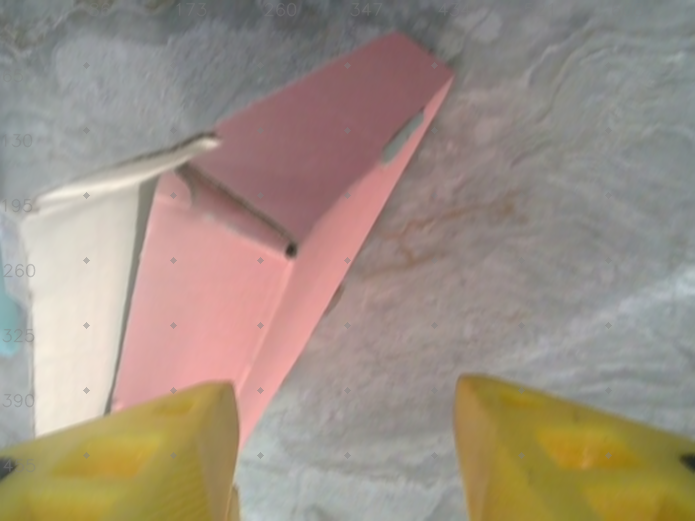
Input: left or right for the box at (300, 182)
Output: left
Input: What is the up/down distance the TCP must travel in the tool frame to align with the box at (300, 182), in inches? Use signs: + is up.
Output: 1.1
